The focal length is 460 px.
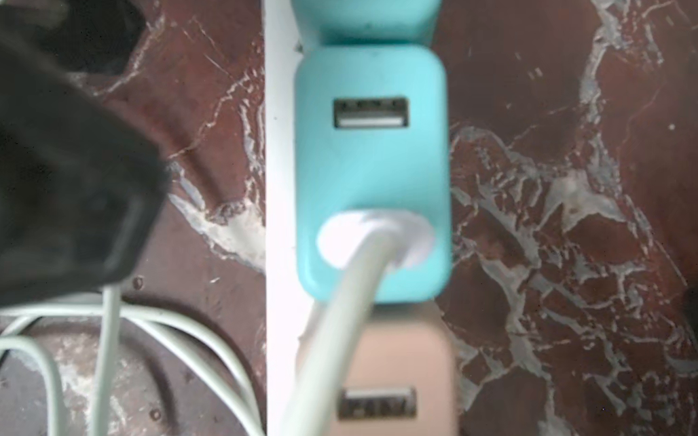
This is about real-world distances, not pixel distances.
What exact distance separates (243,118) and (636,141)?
0.416ft

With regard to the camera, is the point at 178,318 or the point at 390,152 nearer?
the point at 390,152

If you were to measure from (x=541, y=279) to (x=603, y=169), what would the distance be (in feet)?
0.127

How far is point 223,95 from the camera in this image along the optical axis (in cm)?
14.7

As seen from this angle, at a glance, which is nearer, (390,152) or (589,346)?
(390,152)

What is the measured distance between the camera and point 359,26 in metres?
0.074

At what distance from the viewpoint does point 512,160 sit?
0.144 m

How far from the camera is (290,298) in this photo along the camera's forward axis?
0.127 metres

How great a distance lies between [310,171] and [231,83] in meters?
0.087

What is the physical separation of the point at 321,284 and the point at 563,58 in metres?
0.118

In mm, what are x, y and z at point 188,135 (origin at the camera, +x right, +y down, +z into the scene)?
(-51, -25, 148)

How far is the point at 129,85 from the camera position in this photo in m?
0.149

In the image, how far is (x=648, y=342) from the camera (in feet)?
0.464

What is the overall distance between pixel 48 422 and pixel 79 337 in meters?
0.026

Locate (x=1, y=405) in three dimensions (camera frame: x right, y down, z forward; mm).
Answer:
(-106, 53, 150)

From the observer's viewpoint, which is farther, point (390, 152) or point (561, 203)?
point (561, 203)

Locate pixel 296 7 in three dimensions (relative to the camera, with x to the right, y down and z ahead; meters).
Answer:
(-0.009, -0.033, 0.075)

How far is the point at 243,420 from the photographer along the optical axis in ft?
0.466

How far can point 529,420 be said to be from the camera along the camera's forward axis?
0.469 ft

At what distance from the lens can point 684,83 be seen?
14.1 cm

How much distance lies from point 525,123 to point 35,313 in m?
0.163
